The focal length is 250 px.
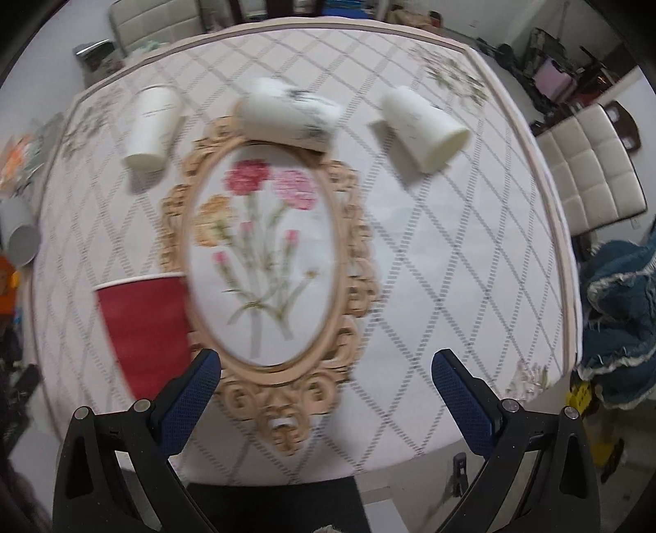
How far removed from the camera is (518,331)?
0.244m

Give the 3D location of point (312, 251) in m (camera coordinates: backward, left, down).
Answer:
(-0.233, 0.013, -0.025)

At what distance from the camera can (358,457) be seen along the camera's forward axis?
212 mm

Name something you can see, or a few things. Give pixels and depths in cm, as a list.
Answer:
- tablecloth [409,254]: 24.1 cm

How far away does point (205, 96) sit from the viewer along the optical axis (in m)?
0.246

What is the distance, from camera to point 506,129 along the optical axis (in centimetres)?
28.6

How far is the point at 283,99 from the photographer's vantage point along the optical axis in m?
0.183

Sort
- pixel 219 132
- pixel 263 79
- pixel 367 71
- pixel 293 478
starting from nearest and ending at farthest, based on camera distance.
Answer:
pixel 263 79
pixel 293 478
pixel 219 132
pixel 367 71

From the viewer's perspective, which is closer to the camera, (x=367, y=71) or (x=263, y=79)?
(x=263, y=79)

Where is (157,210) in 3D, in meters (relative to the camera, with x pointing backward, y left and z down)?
(-0.225, 0.185, -0.074)

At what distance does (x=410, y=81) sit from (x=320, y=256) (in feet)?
1.002

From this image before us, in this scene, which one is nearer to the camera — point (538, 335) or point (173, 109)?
point (173, 109)

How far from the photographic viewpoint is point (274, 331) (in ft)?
0.728

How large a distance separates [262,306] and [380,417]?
0.160 metres

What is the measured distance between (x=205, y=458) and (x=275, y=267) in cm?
22.3

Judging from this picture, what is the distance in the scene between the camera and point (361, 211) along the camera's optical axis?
0.794 feet

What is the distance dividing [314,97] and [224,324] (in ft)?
0.749

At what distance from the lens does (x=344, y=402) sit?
21.9 centimetres
